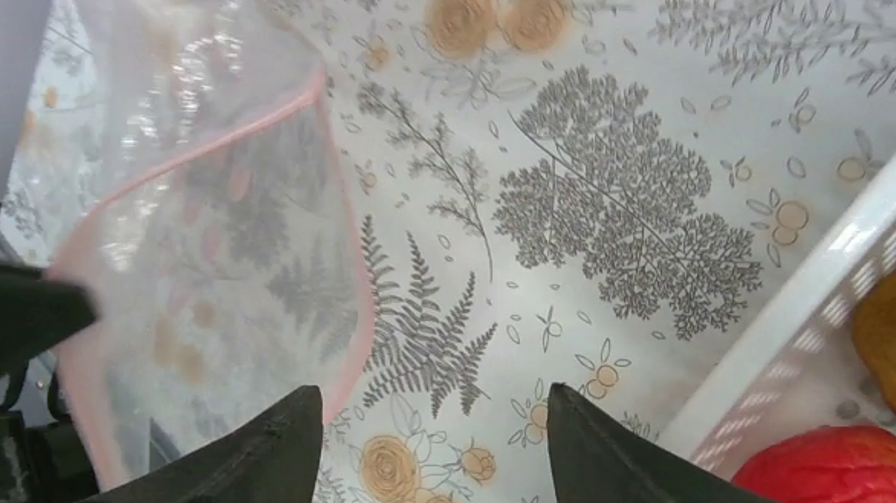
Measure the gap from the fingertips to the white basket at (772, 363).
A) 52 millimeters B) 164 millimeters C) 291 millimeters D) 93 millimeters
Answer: D) 93 millimeters
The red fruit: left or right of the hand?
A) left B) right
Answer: B) right
